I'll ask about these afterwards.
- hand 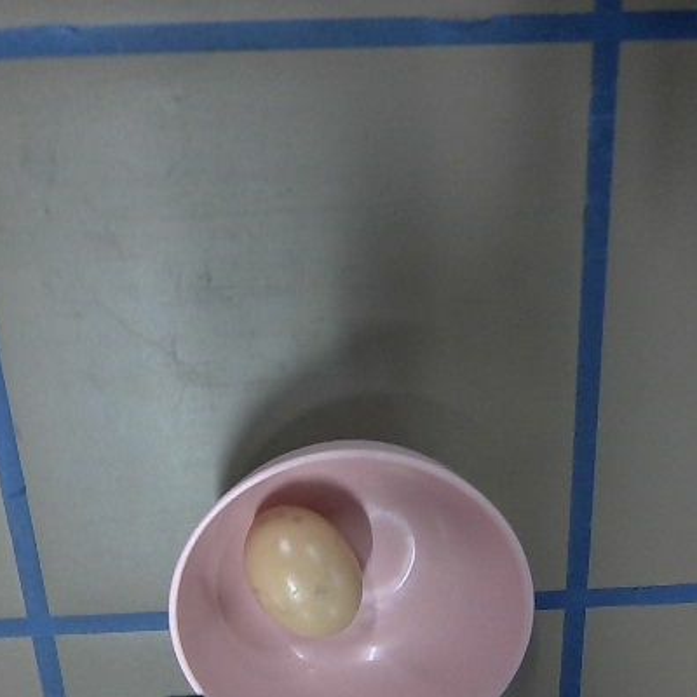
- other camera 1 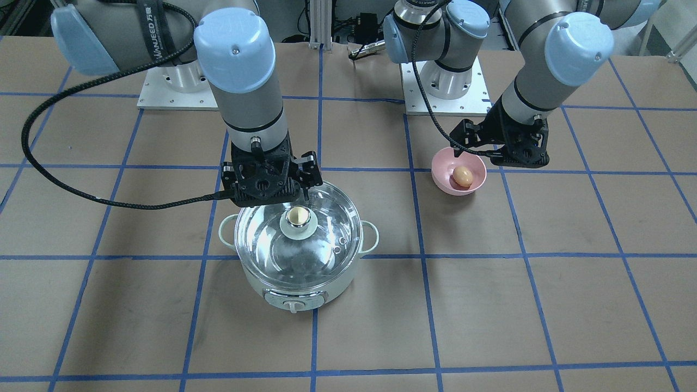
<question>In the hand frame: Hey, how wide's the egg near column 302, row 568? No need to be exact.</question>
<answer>about 55 millimeters</answer>
